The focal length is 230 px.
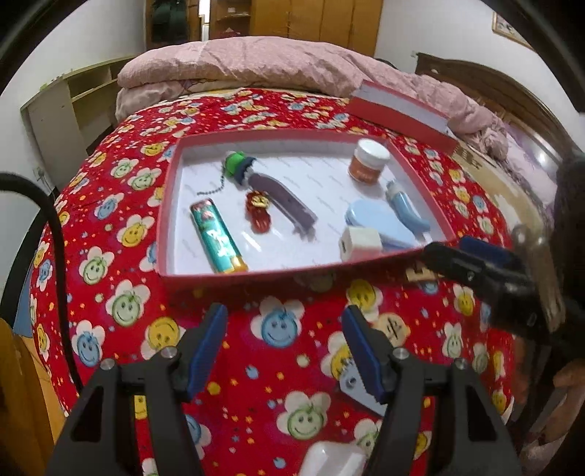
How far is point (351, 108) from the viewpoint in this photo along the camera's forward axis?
1.391 feet

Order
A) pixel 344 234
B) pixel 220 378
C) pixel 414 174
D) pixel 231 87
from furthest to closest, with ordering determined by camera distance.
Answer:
pixel 231 87 > pixel 414 174 > pixel 344 234 > pixel 220 378

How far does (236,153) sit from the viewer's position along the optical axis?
0.721ft

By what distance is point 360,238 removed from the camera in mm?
176

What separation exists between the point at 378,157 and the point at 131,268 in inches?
10.64

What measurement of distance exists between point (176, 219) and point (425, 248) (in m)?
0.205

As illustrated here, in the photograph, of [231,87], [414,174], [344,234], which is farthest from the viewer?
[231,87]

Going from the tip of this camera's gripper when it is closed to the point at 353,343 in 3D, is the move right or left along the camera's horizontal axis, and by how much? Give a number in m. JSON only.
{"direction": "right", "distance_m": 0.033}

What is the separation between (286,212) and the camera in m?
0.209

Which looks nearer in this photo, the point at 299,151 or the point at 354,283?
the point at 354,283

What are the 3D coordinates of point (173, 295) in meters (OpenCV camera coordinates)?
(-0.087, 0.036, 0.160)

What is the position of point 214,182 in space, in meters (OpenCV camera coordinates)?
(-0.073, -0.071, 0.222)

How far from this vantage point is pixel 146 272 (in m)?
0.165

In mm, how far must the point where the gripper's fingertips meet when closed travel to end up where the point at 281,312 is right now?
35

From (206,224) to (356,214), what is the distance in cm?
13.7

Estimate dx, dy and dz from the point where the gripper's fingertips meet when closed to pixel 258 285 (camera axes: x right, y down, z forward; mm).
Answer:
(-19, -7, 43)

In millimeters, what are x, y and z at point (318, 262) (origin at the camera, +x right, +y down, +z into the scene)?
(30, 10, 189)

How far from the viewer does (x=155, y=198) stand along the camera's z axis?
0.671ft

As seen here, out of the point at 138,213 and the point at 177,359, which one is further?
the point at 138,213

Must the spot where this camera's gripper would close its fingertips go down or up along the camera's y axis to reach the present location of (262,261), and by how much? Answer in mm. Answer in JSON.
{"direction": "up", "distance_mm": 26}

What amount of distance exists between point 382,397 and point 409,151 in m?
0.407

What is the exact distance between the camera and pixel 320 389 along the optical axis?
0.450 ft

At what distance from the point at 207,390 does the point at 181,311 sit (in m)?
0.063

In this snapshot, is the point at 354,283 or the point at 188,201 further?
the point at 188,201

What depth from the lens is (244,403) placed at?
12.7 centimetres

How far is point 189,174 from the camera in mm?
225

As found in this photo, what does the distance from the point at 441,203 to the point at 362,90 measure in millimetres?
449
